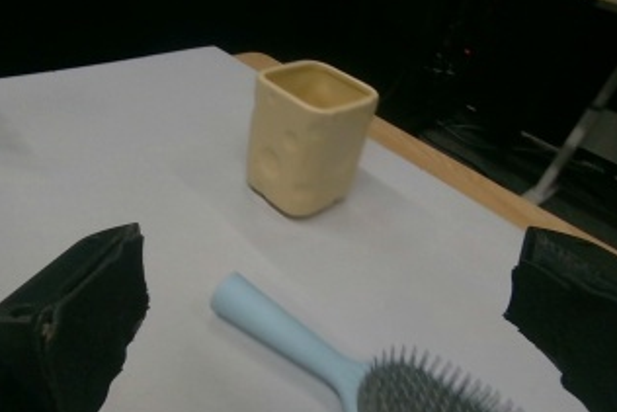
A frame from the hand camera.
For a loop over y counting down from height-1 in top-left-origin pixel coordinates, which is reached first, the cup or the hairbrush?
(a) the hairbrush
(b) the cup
a
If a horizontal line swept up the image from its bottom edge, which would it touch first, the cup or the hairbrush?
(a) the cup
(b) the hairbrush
b
